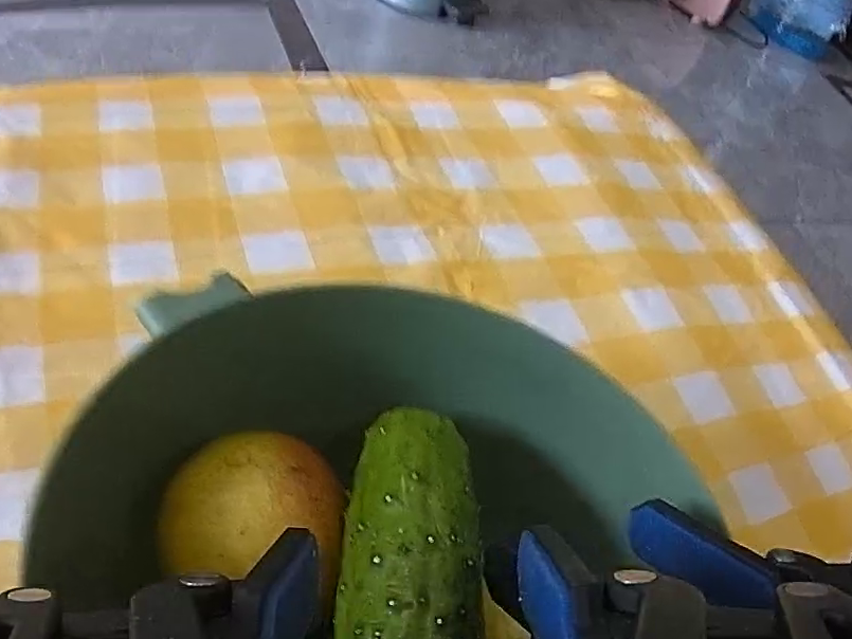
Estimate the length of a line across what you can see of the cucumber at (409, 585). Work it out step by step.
Real size ≈ 3.7 cm
Edge pixels: (339, 585), (481, 585)
Size in pixels = 481 - 339 = 142 px
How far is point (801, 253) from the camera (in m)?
1.308
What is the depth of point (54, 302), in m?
0.308
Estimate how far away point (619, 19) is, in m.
1.766
